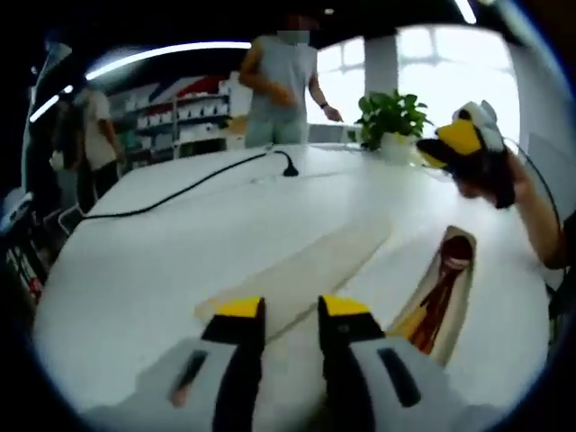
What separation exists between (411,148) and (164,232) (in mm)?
928

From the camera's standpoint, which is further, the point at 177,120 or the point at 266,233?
the point at 177,120

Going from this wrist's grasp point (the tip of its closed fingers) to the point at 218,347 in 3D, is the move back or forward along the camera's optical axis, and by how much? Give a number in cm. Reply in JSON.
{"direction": "back", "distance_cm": 6.9}

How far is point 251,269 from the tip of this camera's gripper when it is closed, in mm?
55

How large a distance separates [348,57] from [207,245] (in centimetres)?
373.6

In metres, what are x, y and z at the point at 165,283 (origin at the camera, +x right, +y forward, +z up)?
(-0.119, 0.137, -0.064)

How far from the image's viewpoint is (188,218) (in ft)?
0.817

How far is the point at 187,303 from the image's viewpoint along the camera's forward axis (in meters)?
0.122

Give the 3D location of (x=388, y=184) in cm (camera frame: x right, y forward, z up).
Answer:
(23.0, 41.1, 7.1)

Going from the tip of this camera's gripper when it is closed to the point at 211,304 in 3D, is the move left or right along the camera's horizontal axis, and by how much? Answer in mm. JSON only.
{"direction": "left", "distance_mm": 61}

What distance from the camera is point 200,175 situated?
0.469m

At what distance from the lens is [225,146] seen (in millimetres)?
2648

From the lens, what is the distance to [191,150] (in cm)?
268.2

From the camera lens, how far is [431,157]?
5.26 inches

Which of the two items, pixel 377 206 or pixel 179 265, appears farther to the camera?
pixel 377 206

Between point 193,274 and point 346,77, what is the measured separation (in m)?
3.666

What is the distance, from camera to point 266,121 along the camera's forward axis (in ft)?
3.207

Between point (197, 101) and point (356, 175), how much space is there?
4.713 metres

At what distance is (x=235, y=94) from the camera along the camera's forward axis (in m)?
3.915

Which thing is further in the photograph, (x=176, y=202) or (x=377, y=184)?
(x=377, y=184)

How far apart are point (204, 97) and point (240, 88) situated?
97.0 cm

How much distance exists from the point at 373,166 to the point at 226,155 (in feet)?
2.003

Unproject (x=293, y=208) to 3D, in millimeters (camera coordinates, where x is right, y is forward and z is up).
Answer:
(1, 283, 9)

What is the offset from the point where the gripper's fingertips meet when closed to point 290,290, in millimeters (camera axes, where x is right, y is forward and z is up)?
(0, 18, -10)

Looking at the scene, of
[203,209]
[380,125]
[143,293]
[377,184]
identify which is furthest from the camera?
[380,125]

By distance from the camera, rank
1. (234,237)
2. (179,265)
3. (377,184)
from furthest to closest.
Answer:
(377,184), (234,237), (179,265)

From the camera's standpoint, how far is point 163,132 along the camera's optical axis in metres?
3.345
